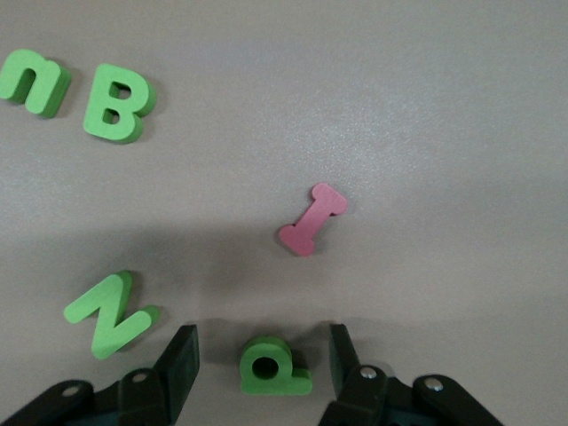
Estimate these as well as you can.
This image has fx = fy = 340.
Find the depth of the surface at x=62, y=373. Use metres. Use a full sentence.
In this image, the depth of the surface at x=62, y=373 is roughly 0.16 metres.
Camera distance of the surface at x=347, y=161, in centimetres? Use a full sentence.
The distance from the camera to the surface at x=347, y=161 is 15 centimetres.
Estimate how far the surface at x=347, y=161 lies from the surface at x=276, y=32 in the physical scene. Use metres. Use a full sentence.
The segment joining the surface at x=276, y=32 and the surface at x=347, y=161 has a length of 0.07 metres.
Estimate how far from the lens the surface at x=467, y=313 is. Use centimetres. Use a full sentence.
From the viewpoint of this photo, the surface at x=467, y=313 is 16 centimetres away.
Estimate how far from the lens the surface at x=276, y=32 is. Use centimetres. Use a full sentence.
Measured from the camera, the surface at x=276, y=32 is 15 centimetres away.
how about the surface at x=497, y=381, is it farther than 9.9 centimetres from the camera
Yes.
